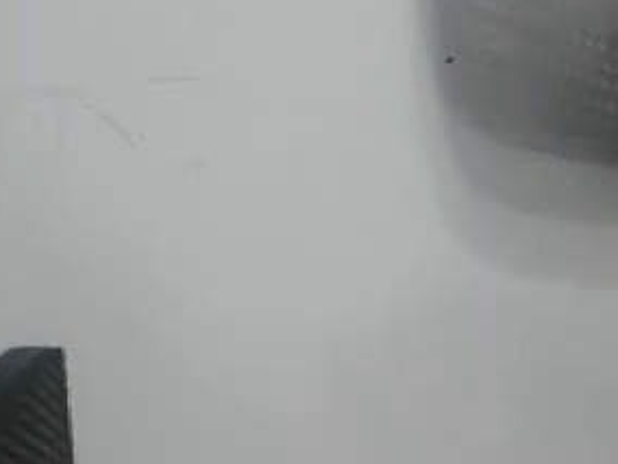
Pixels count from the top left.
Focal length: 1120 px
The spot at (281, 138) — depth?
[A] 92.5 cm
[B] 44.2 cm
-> B
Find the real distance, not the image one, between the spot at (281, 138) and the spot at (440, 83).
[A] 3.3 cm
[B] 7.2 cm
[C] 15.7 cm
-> B
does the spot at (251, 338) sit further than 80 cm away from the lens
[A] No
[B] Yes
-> A
